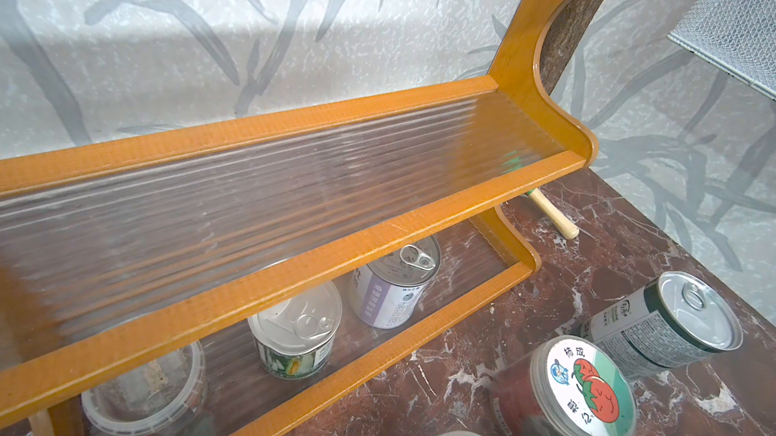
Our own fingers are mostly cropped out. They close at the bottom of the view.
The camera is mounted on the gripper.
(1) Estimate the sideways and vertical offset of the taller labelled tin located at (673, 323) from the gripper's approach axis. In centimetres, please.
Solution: Go 27.3 cm right and 8.7 cm down.
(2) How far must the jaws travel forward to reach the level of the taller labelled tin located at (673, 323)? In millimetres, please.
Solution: 161 mm along the approach axis.
